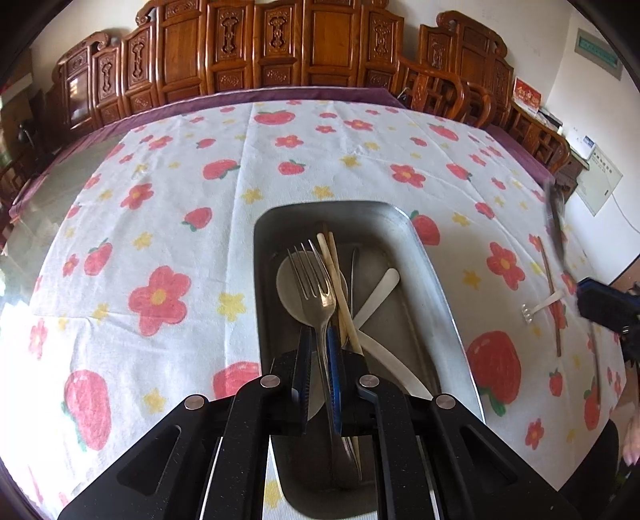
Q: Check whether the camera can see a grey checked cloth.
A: no
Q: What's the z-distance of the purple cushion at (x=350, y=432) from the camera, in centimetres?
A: not in view
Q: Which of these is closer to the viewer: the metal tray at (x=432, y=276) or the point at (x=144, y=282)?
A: the metal tray at (x=432, y=276)
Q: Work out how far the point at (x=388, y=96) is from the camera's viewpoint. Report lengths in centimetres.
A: 86.2 centimetres
